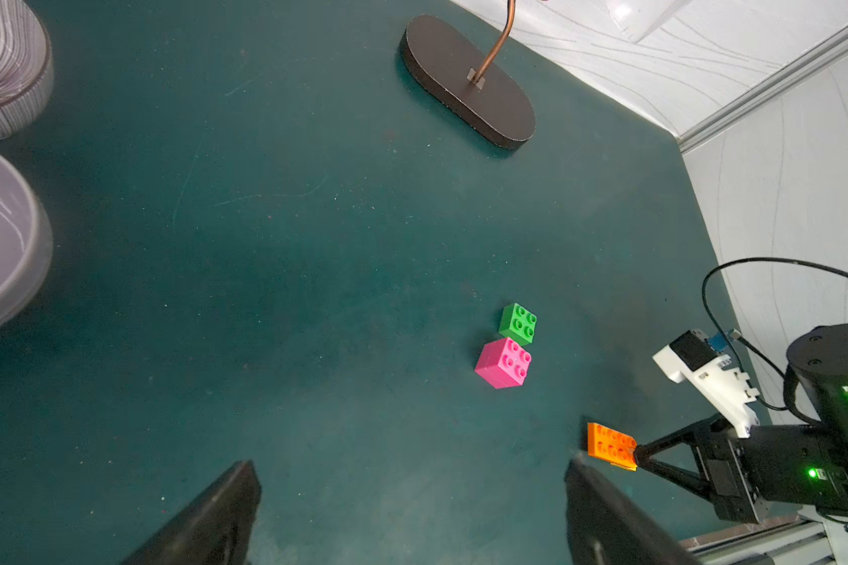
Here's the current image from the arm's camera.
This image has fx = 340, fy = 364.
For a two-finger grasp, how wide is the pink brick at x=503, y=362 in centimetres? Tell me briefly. About 5 centimeters across.
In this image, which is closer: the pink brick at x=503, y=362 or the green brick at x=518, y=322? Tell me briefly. It looks like the pink brick is nearer.
